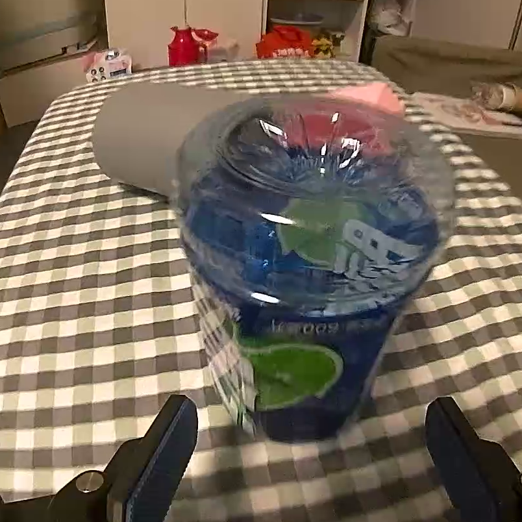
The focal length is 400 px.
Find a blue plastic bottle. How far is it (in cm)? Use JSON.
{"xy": [316, 207], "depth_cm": 8.1}
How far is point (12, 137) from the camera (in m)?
1.278
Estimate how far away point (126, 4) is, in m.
1.224
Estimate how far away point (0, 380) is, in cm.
14.7
